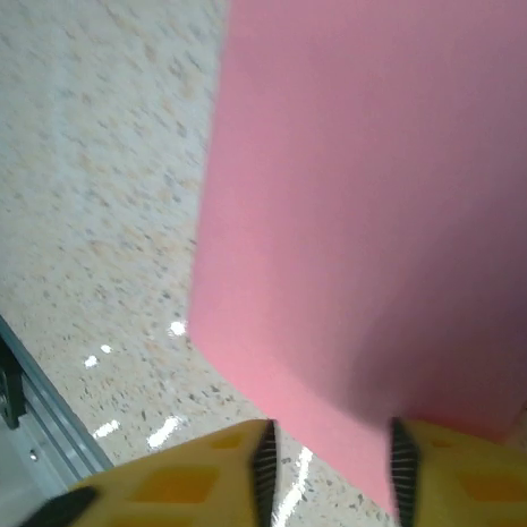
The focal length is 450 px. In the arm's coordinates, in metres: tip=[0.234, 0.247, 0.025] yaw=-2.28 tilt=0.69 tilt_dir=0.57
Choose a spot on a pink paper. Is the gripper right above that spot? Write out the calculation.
Pink paper: at (435, 170)
Spot straight below the gripper: (381, 403)
Gap right in the image ≈ 0.012 m
Gap up in the image ≈ 0.055 m
Image right, in the arm's axes = (cos(yaw), sin(yaw)) = (cos(-2.28), sin(-2.28)) = (-0.651, -0.759)
Image up, in the arm's axes = (-sin(yaw), cos(yaw)) = (0.759, -0.651)
Move = gap right * image right + gap up * image up = 0.012 * (-0.651, -0.759) + 0.055 * (0.759, -0.651) = (0.034, -0.045) m
Goal = tip + move = (0.234, 0.247) + (0.034, -0.045) = (0.268, 0.202) m
Length of the move = sqrt(0.034^2 + (-0.045)^2) = 0.056 m
Lined up (within 0.02 m)? 0.056 >= 0.02, so no
